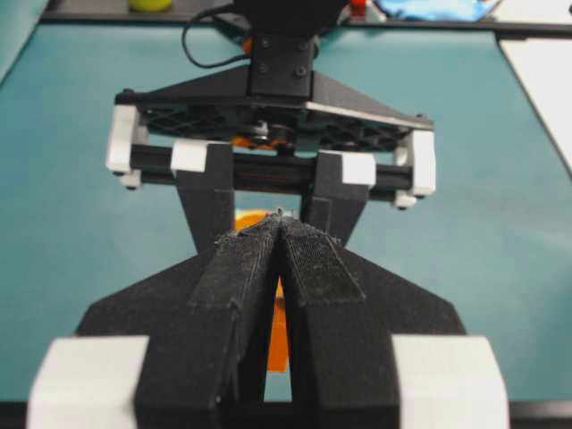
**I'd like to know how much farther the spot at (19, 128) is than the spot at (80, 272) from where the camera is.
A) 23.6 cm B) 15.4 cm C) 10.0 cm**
B

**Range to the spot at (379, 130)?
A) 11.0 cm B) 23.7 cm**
B

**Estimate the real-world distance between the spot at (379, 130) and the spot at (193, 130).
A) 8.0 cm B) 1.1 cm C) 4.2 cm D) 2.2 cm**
A

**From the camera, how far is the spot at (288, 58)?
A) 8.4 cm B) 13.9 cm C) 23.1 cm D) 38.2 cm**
C

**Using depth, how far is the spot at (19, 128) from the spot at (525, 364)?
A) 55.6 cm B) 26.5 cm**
A

